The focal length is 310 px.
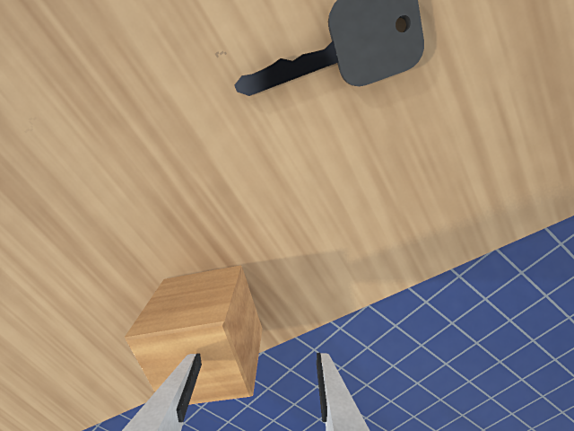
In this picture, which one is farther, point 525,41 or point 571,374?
point 571,374

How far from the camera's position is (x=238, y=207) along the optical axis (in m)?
0.108

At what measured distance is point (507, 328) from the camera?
12.7 centimetres

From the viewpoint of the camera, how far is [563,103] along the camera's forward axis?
9.2cm

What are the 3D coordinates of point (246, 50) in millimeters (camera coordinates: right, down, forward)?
(-12, -47, 89)

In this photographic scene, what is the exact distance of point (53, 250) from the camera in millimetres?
117

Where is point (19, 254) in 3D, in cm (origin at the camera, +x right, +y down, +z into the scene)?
(-10.3, 1.5, 11.8)

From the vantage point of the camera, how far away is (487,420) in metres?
0.149

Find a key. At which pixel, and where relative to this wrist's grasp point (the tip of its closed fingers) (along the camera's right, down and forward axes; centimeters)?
(353, 46), offset (2.7, -8.9, -0.8)

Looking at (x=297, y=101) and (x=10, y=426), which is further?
(x=10, y=426)

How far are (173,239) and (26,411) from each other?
0.434 feet

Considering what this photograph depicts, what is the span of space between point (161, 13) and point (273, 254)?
0.082 meters

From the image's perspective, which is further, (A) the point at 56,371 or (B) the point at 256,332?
(A) the point at 56,371

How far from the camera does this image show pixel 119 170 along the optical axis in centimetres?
10.4

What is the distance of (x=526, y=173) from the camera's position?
101 millimetres

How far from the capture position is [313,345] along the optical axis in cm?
13.4

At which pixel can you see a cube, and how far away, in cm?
[203, 328], 8.9 cm

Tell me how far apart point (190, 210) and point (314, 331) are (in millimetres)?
72
